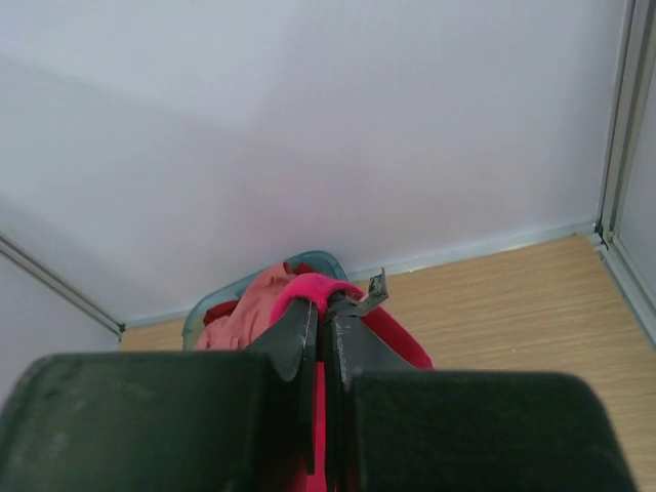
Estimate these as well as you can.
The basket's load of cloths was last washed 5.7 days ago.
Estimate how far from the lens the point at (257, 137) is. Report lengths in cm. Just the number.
66.8
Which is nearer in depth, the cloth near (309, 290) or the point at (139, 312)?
cloth near (309, 290)
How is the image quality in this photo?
The picture is somewhat soft and grainy, with dim, uneven light and soft shadows on the wall.
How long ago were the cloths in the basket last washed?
They were last washed 5.7 days ago.
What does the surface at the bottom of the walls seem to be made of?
It seems to be made of light wood or a wood-look material.
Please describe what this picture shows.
A dark two-fingered gripper is holding a bright pinkish-red cloth in front of a grey-blue basket with more cloths in it, on a wooden surface enclosed by white panels.
